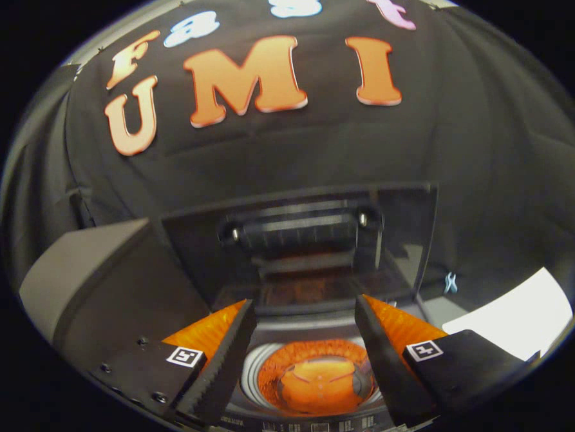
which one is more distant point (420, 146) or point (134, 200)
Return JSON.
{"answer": "point (134, 200)"}
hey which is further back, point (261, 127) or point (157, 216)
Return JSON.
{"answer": "point (157, 216)"}
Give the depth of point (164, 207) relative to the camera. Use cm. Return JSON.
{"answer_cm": 70.2}
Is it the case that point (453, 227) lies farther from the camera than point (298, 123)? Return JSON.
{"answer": true}
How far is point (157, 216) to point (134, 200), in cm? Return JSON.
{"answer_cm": 14.6}
